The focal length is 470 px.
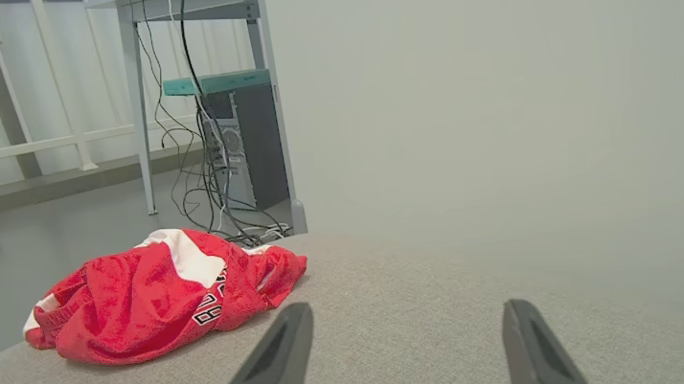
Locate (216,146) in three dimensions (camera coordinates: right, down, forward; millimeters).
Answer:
(-471, -160, 1927)

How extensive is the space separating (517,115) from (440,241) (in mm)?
280

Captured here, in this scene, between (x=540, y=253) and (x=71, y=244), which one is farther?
(x=71, y=244)

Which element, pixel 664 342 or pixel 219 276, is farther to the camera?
pixel 219 276

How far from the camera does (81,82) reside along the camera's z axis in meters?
2.601

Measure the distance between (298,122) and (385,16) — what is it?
13.07 inches

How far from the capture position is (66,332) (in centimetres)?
36.2

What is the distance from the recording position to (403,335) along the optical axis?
33.4 cm

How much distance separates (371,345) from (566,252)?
49.6 cm

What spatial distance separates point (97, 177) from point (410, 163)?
7.135ft

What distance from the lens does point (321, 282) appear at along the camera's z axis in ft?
1.452

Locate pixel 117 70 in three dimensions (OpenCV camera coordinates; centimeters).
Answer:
(-113.5, -60.2, 270.7)

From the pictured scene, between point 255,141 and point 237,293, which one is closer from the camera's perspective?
point 237,293

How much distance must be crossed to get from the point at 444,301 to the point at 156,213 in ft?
6.252

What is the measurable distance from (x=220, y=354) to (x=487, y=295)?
22.1 cm

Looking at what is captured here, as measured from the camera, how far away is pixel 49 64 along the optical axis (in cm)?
250.9

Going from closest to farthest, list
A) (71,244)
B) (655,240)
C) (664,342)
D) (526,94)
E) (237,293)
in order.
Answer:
(664,342)
(237,293)
(655,240)
(526,94)
(71,244)

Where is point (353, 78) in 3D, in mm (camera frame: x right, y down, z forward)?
(24, -209, 944)

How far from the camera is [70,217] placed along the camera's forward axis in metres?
2.157

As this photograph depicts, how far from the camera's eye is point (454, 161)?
2.672 ft

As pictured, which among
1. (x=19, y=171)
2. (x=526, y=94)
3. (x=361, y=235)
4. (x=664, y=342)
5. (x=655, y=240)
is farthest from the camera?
(x=19, y=171)

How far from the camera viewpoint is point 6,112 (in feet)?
7.972

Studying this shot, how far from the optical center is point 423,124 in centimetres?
84.6
